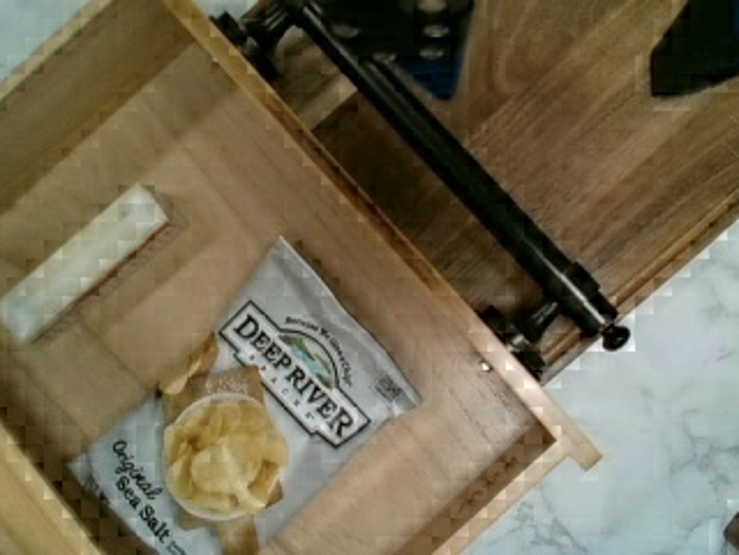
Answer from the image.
Straight-line distance, the surface at 596,255 to the surface at 264,375, in millimeters?
215mm
Where along the depth axis is the handle located at 458,174, counting from the camera, in millimeters?
383mm
Where in the image can you see the drawer?
400,348
Find the chip bag. Give the pixel, then the depth in millimeters.
250,426, 410mm
Can you tell how far the small white block is from the camera, in millimeters?
437mm
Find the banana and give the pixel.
I don't see the banana anywhere in the frame.
